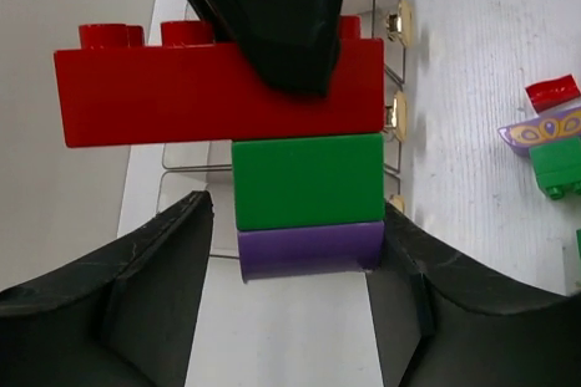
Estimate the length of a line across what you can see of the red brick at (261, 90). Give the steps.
Actual span ≈ 6.4 cm
Opposite edges: (60, 99), (383, 85)
Span in the image = √((383 − 60)² + (99 − 85)²) = 323 px
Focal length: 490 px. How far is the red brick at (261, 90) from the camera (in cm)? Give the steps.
Distance from the camera = focal length × actual span / span in the image = 490 × 6.4 / 323 = 9.7 cm
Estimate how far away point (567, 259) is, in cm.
32.5
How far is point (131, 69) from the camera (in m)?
0.09
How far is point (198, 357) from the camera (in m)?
0.47
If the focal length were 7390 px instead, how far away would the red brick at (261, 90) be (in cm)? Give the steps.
Distance from the camera = focal length × actual span / span in the image = 7390 × 6.4 / 323 = 146.4 cm
